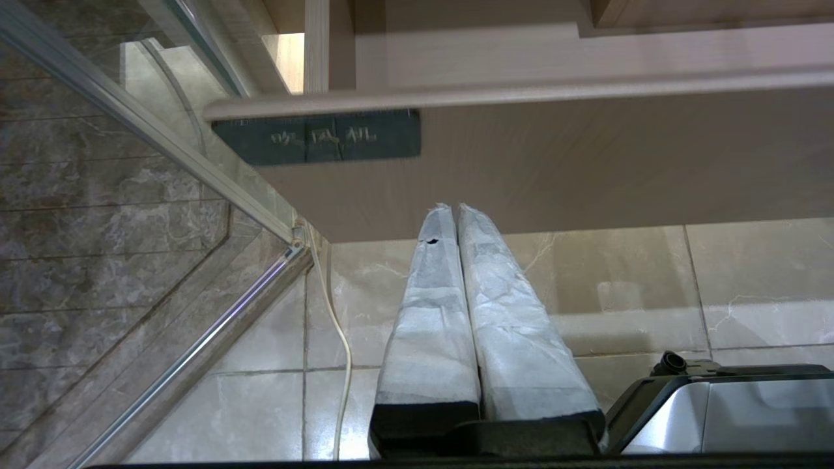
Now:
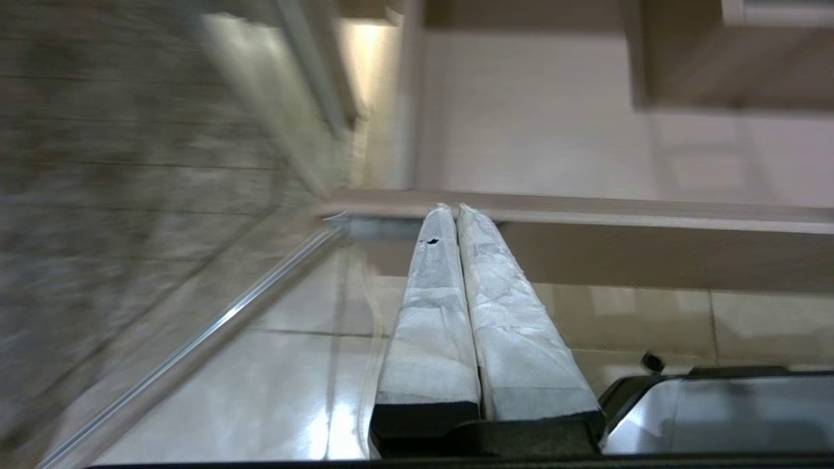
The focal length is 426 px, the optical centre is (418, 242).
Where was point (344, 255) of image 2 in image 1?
[306, 283]
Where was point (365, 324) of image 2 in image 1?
[335, 356]
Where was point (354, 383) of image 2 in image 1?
[330, 422]
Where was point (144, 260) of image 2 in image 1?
[88, 310]
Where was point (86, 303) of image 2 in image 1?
[26, 365]
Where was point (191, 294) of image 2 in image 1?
[143, 343]
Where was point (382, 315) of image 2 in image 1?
[352, 344]
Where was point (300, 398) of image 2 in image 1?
[272, 444]
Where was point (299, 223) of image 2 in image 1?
[253, 253]
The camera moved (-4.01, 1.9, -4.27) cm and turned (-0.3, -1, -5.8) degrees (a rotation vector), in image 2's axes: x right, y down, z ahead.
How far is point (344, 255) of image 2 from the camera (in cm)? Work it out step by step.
Match in image 1: (306, 283)
Lens distortion: small
Without the rotation = (306, 283) rotated by (0.3, 1, 5.8) degrees = (311, 269)
Parallax in x = 311 − 344 = -33 px
Pixels from centre = 311 − 418 = -107 px
Depth = (focal length × move right − pixels from centre × move ahead) ÷ parallax = (426 × (-4.01) − (-107) × (-4.27)) ÷ (-33) = (-1708.26 − 456.89) ÷ (-33) = -2165.15 ÷ (-33) = 65.6 cm
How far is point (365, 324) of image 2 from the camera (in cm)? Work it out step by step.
Match in image 1: (335, 356)
Lens distortion: small
Without the rotation = (335, 356) rotated by (0.3, 1, 5.8) degrees = (332, 345)
Parallax in x = 332 − 365 = -33 px
Pixels from centre = 332 − 418 = -86 px
Depth = (focal length × move right − pixels from centre × move ahead) ÷ parallax = (426 × (-4.01) − (-86) × (-4.27)) ÷ (-33) = (-1708.26 − 367.22) ÷ (-33) = -2075.48 ÷ (-33) = 62.9 cm
